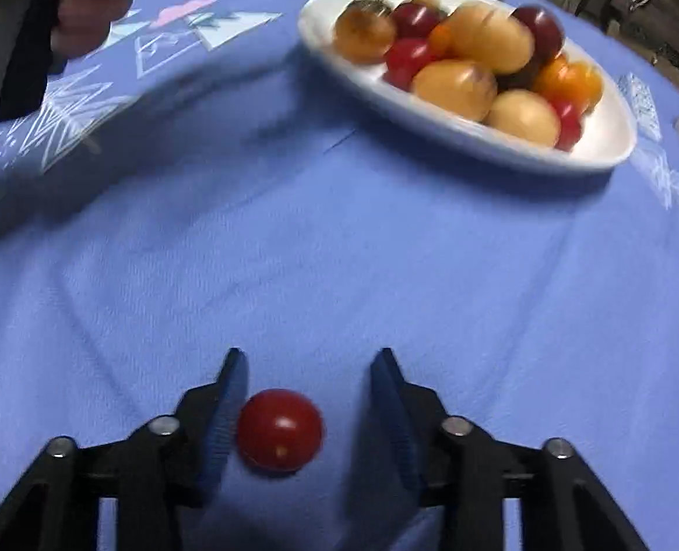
The plate at (x=600, y=143) sits deeper in the scene than the red tomato at (x=280, y=431), by 85mm.
Measured from the camera, the worktop at (x=315, y=248) is 151mm away.
The vector from point (x=549, y=370) to the red tomato at (x=280, y=431) has a length of 112mm.
In this image, the depth of point (x=539, y=43) is roughly 161mm.
Of point (x=475, y=311) and point (x=122, y=146), the one farther from the camera is point (x=122, y=146).
As far as I can tell, point (x=193, y=71) is 218mm from the camera.
From where the picture was taken, point (x=549, y=370) is about 130mm away.
From the lens, point (x=462, y=86) is about 144mm away.
